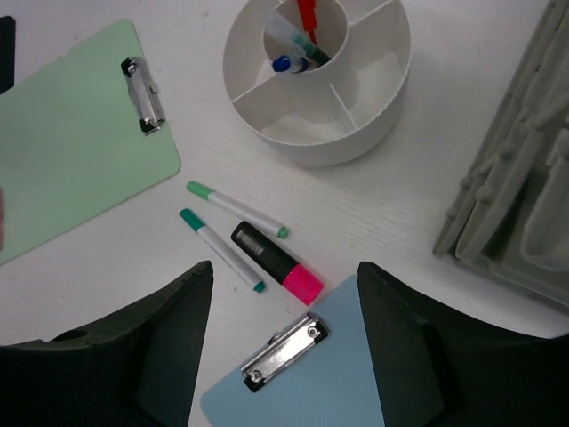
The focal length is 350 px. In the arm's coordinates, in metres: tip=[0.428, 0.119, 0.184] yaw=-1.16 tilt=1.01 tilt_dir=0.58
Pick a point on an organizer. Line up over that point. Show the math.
Organizer: at (323, 116)
Where the gripper would land: (337, 268)
Error right in the image ≈ -0.003 m
Error up in the image ≈ 0.132 m
Image right, in the arm's axes = (cos(yaw), sin(yaw)) = (cos(-1.16), sin(-1.16)) = (0.399, -0.917)
Image up, in the arm's axes = (-sin(yaw), cos(yaw)) = (0.917, 0.399)
Move = error right × image right + error up × image up = -0.003 × (0.399, -0.917) + 0.132 × (0.917, 0.399) = (0.120, 0.055) m
Goal = tip + move = (0.428, 0.119) + (0.120, 0.055) = (0.548, 0.174) m
Distance to move = √(0.120² + 0.055²) = 0.132 m
Lined up already (within 0.02 m)? 0.132 ≥ 0.02, so no
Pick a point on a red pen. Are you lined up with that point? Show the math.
Red pen: at (308, 21)
Where the gripper would land: (337, 268)
Error right in the image ≈ -0.002 m
Error up in the image ≈ 0.175 m
Image right, in the arm's axes = (cos(yaw), sin(yaw)) = (cos(-1.16), sin(-1.16)) = (0.399, -0.917)
Image up, in the arm's axes = (-sin(yaw), cos(yaw)) = (0.917, 0.399)
Move = error right × image right + error up × image up = -0.002 × (0.399, -0.917) + 0.175 × (0.917, 0.399) = (0.160, 0.072) m
Goal = tip + move = (0.428, 0.119) + (0.160, 0.072) = (0.588, 0.191) m
Distance to move = √(0.160² + 0.072²) = 0.175 m
Lined up (within 0.02 m)? 0.175 ≥ 0.02, so no
